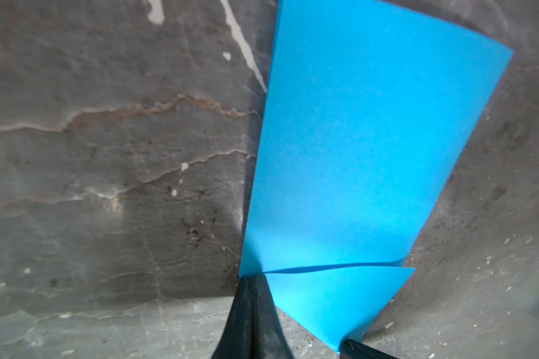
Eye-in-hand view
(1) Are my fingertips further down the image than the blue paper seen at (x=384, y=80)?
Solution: yes
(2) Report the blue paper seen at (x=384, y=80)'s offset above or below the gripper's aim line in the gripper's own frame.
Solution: up by 8.2 centimeters
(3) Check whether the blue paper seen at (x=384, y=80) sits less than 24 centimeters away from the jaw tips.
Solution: yes
